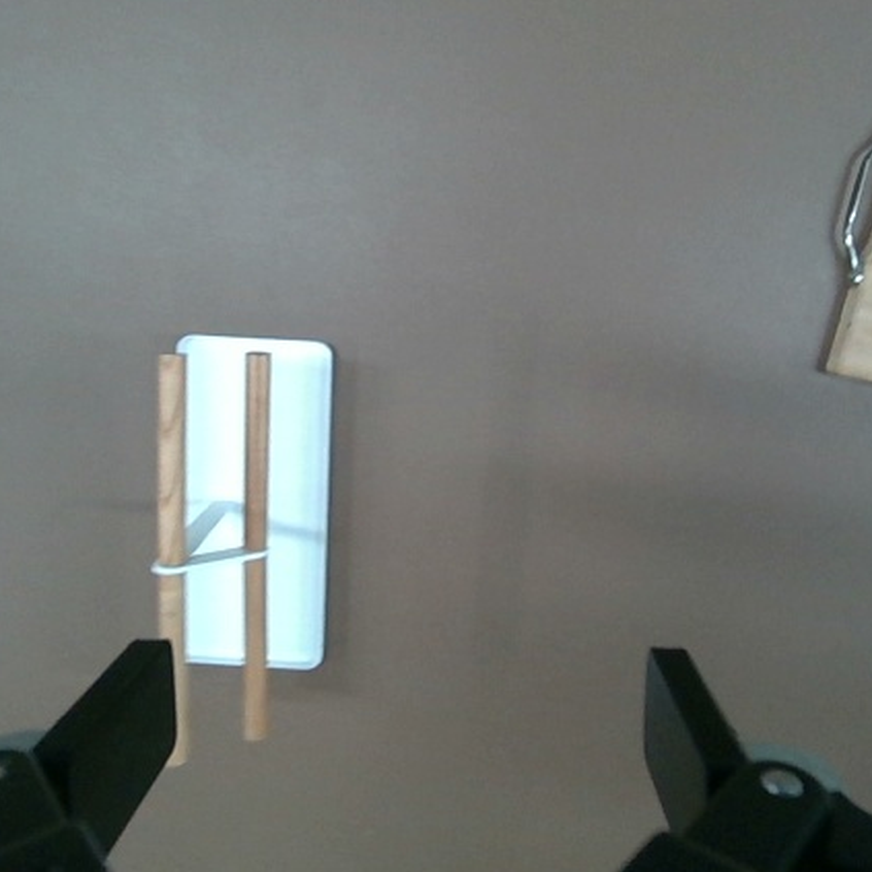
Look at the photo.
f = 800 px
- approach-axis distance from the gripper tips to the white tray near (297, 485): 400 mm.
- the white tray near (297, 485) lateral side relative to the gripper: Left.
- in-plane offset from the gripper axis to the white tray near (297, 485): Left 107 mm and down 41 mm.
